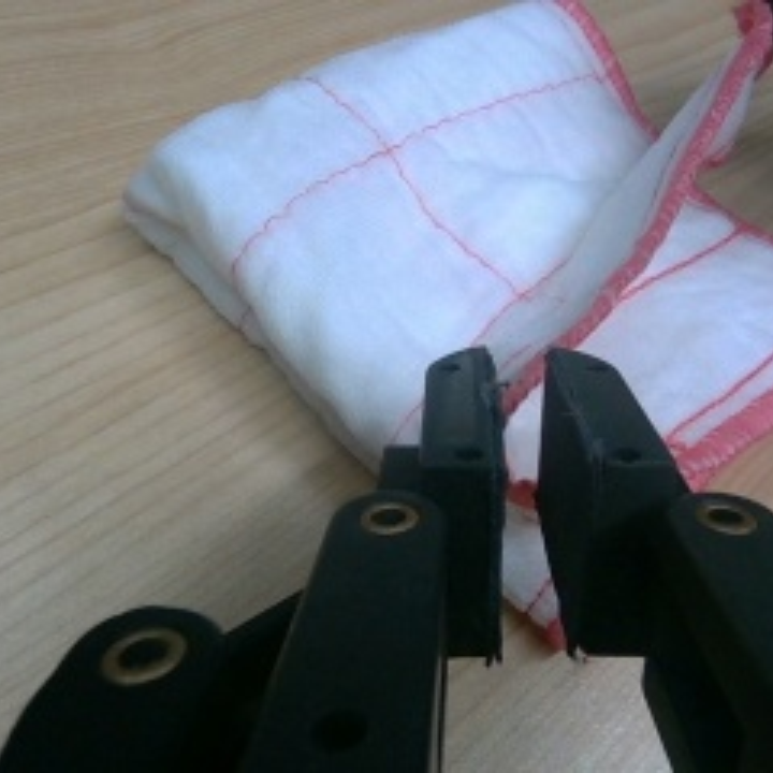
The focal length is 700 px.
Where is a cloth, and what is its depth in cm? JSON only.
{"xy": [442, 201], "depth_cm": 15.9}
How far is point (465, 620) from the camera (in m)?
0.074
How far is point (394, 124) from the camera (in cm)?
16.1
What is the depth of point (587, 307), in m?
0.140
